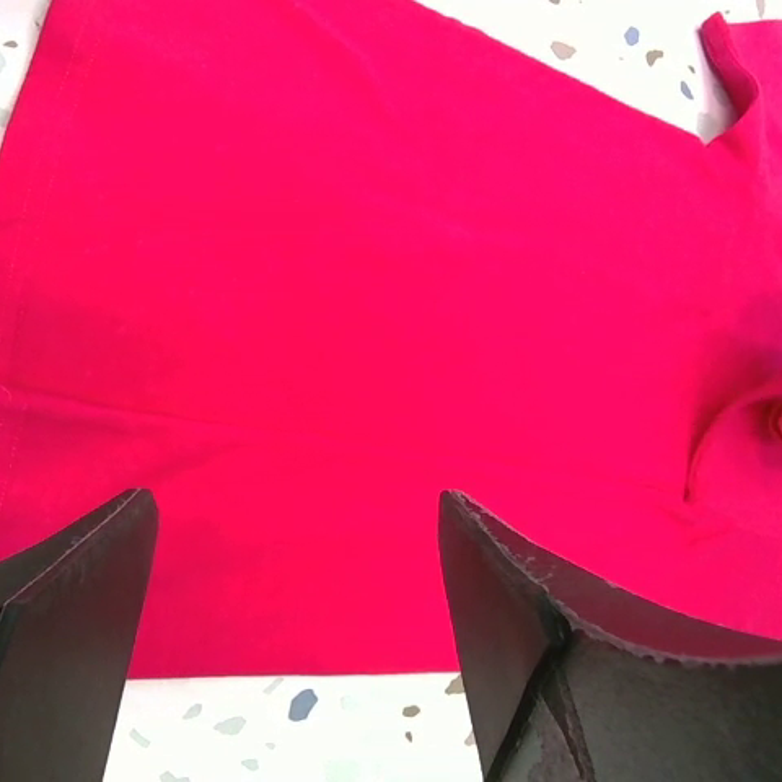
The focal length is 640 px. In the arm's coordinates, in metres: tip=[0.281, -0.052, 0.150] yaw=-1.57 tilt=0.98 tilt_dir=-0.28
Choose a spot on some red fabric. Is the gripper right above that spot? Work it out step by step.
Red fabric: at (325, 261)
Where the gripper would land: (182, 475)
Offset right in the image ≈ 0.066 m
Offset up in the image ≈ 0.103 m
Image right, in the arm's axes = (cos(yaw), sin(yaw)) = (cos(-1.57), sin(-1.57)) = (0.001, -1.000)
Image up, in the arm's axes = (-sin(yaw), cos(yaw)) = (1.000, 0.001)
Move = offset right · image right + offset up · image up = 0.066 · (0.001, -1.000) + 0.103 · (1.000, 0.001) = (0.103, -0.066) m
Goal = tip + move = (0.281, -0.052) + (0.103, -0.066) = (0.384, -0.118) m
Length of the move = √(0.103² + (-0.066)²) = 0.122 m
Lined up (within 0.02 m)? 0.122 ≥ 0.02, so no
